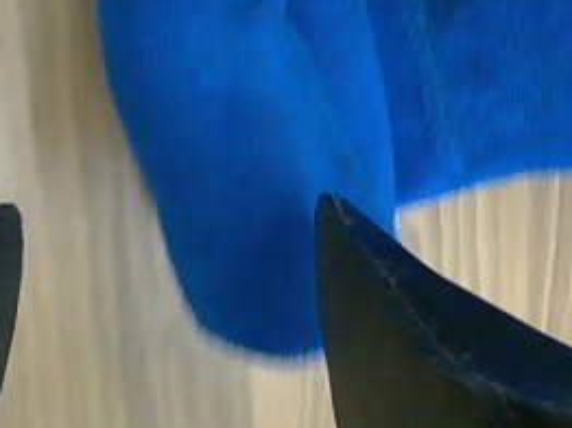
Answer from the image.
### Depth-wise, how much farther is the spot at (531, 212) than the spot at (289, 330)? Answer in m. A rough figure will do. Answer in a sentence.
My estimate is 0.06 meters.

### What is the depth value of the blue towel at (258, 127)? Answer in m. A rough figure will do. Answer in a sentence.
I'd say 0.17 meters.

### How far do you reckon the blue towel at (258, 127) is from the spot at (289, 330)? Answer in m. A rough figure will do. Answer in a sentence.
It's about 0.04 meters.

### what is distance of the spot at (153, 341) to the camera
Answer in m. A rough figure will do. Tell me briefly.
Estimated at 0.23 meters.

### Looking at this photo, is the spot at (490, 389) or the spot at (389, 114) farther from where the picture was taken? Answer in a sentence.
My answer is the spot at (389, 114).

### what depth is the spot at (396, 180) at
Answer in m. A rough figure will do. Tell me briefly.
Maybe 0.22 meters.

